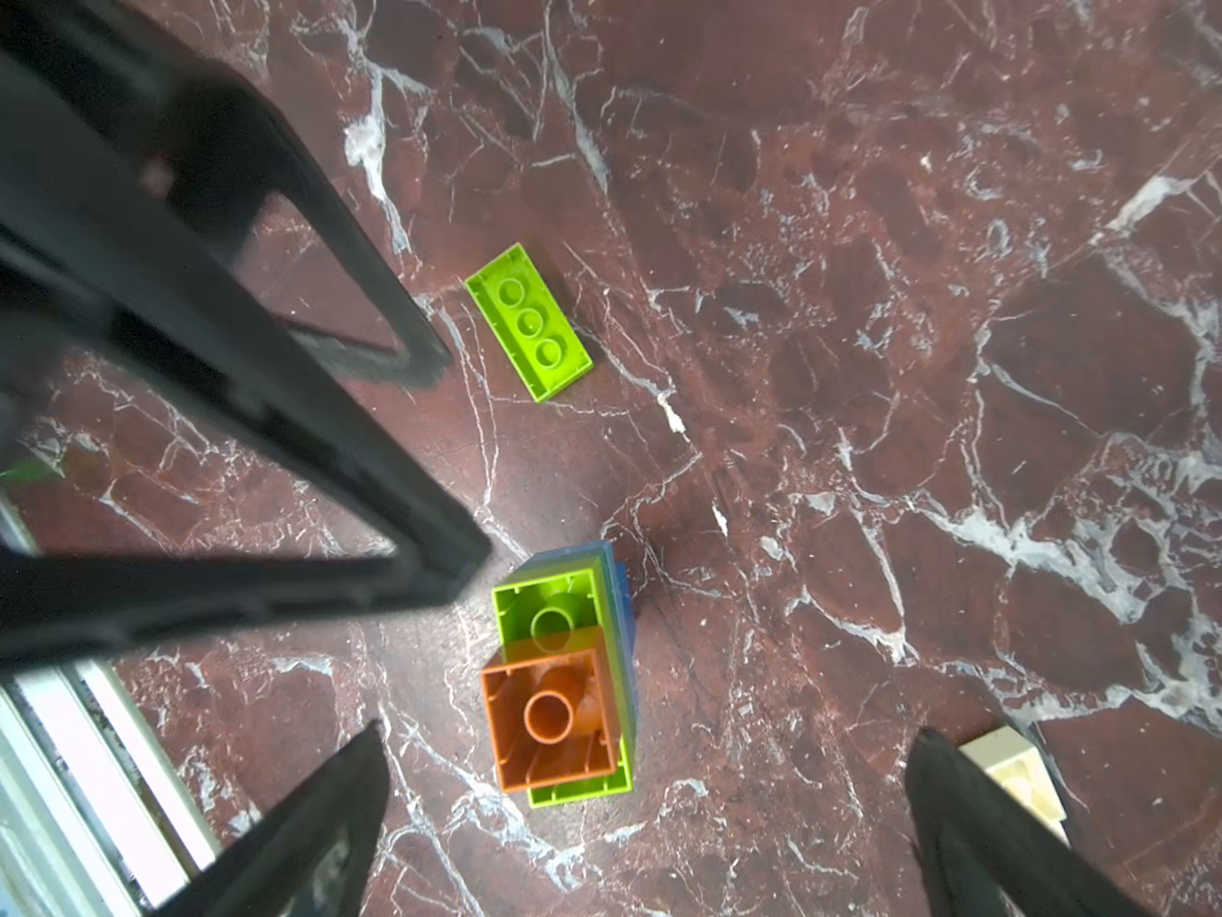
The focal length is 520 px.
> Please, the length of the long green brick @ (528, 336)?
66mm
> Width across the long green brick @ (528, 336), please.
32mm
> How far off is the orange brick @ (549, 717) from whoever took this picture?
143mm
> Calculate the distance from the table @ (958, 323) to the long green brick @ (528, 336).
207mm
